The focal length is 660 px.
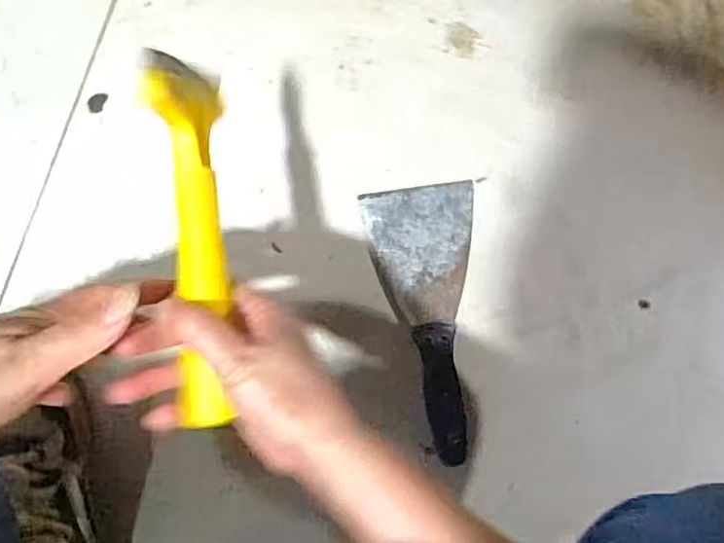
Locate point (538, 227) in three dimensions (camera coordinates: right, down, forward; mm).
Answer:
(155, -39, 581)

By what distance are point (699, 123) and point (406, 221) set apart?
0.893ft

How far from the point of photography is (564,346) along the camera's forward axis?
1.960 ft

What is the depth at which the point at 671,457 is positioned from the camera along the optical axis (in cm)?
60.3

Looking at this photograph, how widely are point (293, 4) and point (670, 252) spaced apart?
390 millimetres

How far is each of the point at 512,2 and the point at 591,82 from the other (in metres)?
0.096

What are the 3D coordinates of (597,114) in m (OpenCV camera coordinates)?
(0.204, -0.136, 0.571)

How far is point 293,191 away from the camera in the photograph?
0.550 meters

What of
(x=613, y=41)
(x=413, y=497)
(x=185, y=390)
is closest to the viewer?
(x=413, y=497)

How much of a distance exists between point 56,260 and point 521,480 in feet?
1.488

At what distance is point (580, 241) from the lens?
0.584m

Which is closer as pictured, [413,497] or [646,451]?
[413,497]

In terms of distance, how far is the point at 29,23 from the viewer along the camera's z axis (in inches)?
20.13

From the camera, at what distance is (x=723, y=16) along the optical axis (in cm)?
56.2

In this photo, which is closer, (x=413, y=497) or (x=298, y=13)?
(x=413, y=497)

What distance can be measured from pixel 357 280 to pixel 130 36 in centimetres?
27.0

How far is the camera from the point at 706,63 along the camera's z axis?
1.862 feet

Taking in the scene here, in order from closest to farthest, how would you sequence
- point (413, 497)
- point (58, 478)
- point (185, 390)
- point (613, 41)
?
point (413, 497), point (185, 390), point (58, 478), point (613, 41)

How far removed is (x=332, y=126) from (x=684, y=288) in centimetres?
34.7

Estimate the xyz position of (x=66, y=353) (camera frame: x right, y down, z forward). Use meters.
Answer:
(-0.135, 0.037, 0.296)

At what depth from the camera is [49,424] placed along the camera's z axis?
0.501 meters

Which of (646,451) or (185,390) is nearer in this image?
(185,390)

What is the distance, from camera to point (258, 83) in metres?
0.535
